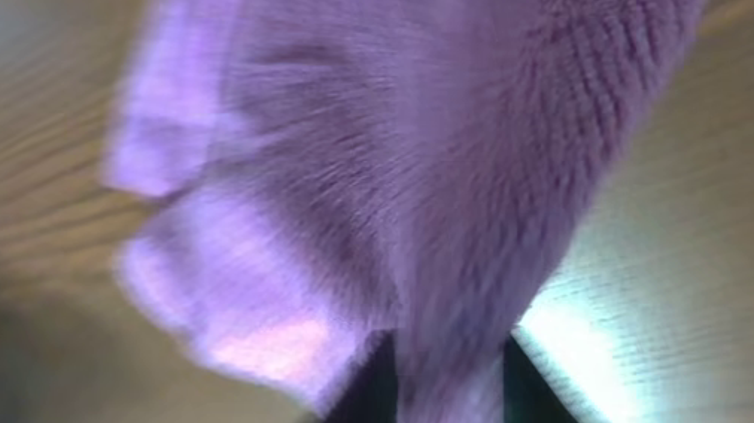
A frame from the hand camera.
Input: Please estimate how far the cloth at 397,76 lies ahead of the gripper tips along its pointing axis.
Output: 12.5cm
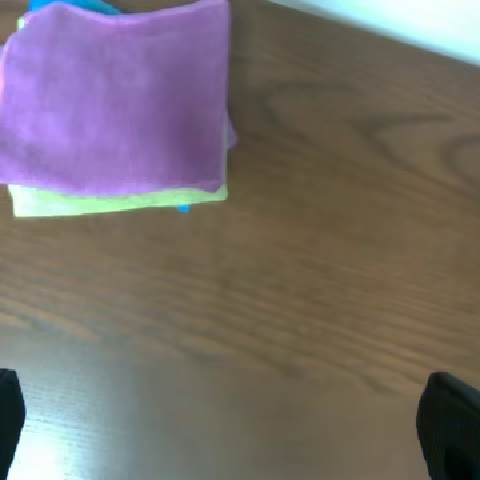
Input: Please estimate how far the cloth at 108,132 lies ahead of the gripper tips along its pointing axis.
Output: 23.1cm
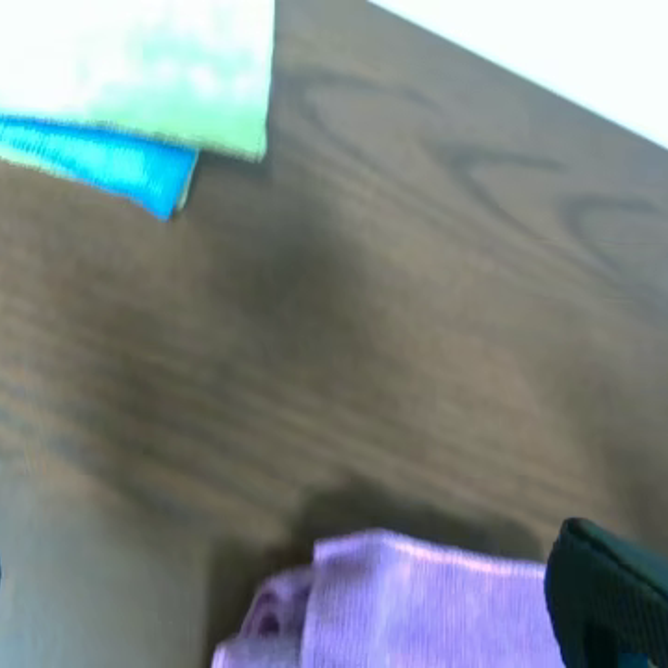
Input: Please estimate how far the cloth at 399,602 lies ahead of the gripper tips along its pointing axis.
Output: 9.2cm
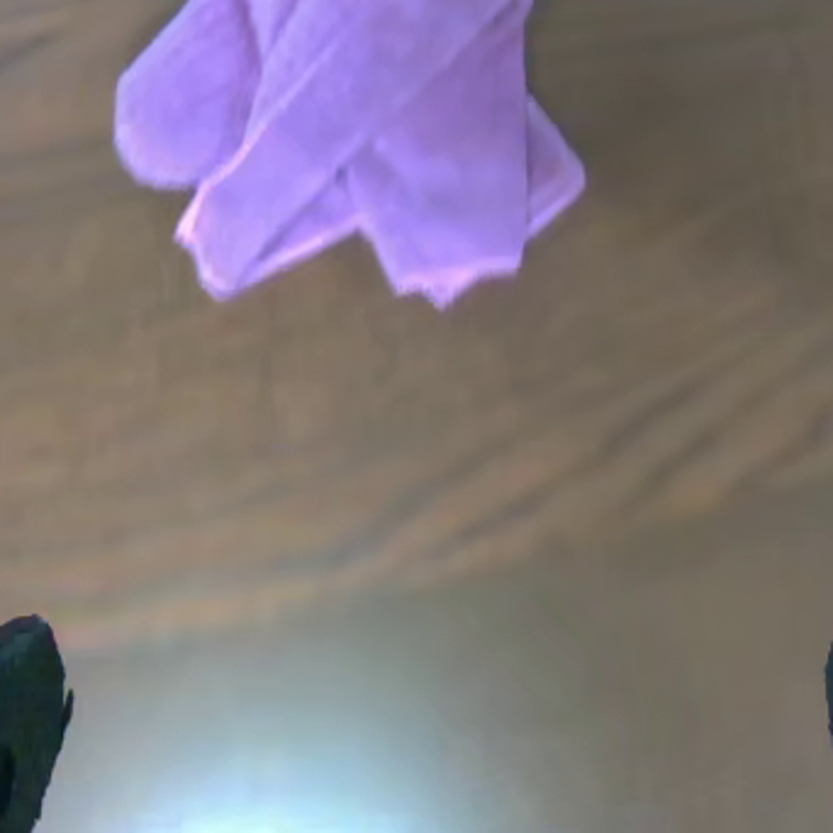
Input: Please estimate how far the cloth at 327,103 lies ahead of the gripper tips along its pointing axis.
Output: 25.7cm
